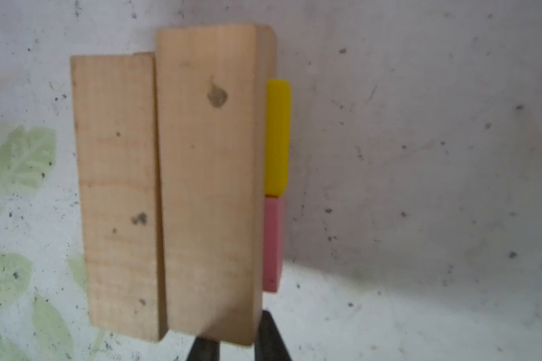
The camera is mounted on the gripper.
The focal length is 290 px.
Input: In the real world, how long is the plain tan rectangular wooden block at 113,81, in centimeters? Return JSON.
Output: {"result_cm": 7.3}
